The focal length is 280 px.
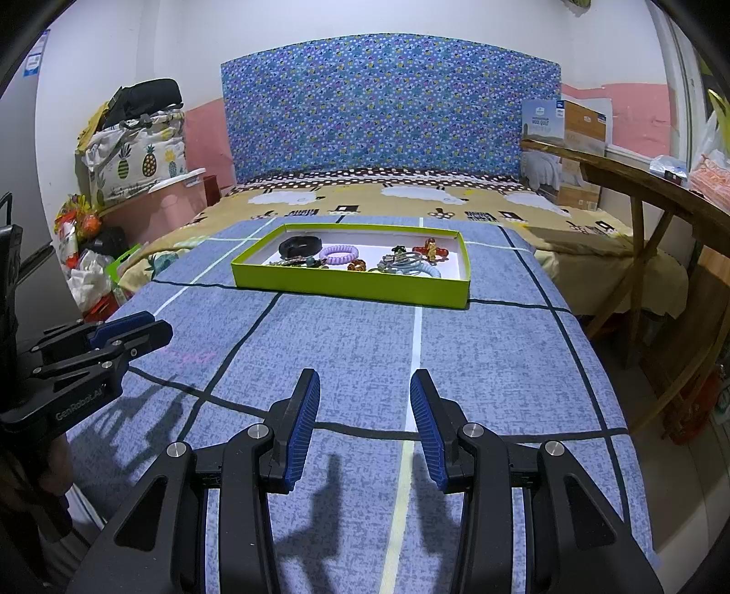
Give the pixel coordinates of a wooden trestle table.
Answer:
[639,183]

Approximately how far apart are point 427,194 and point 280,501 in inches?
43.28

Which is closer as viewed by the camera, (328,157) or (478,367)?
(478,367)

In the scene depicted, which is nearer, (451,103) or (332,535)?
(332,535)

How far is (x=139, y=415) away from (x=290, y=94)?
161.7cm

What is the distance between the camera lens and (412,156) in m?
1.35

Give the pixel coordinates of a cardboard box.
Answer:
(584, 127)

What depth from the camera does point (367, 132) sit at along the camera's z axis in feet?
4.24

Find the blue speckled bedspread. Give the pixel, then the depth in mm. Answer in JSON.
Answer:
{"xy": [356, 347], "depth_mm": 238}

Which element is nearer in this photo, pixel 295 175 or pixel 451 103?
pixel 451 103

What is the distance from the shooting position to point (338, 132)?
1.30m

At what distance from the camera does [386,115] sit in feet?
4.03

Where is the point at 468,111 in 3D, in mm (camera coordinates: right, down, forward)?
(565, -1040, 1156)

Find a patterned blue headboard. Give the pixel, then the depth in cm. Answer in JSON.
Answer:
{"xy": [388, 105], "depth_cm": 119.5}

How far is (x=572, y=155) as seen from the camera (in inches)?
13.72

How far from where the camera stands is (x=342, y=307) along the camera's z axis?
28.7 cm

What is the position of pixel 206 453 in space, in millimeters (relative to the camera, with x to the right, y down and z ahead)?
(-48, 45, 68)

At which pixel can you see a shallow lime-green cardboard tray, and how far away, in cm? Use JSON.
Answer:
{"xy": [351, 288], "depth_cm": 29.3}

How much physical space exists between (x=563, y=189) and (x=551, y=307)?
1121mm

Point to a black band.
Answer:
(299, 247)

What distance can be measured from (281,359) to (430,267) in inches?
8.06

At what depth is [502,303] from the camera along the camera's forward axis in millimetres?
281

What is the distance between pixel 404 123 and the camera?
1244mm
